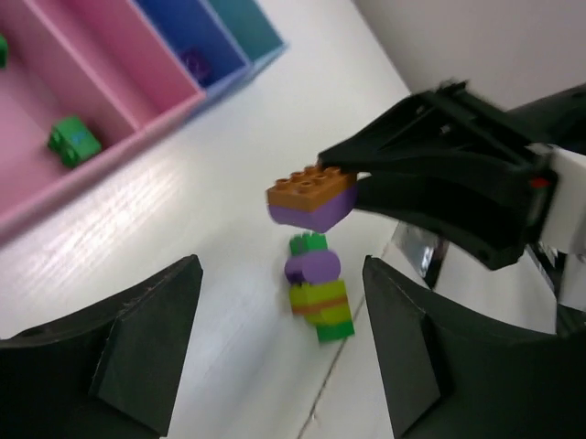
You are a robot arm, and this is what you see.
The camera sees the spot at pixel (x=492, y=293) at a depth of 0.741 meters.
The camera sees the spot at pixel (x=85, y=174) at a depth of 0.251 meters.
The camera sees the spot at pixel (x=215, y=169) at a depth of 0.394 meters.
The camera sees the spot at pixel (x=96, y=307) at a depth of 0.091 meters.
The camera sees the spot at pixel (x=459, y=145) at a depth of 0.203 meters.
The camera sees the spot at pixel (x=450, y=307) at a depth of 0.090 meters.
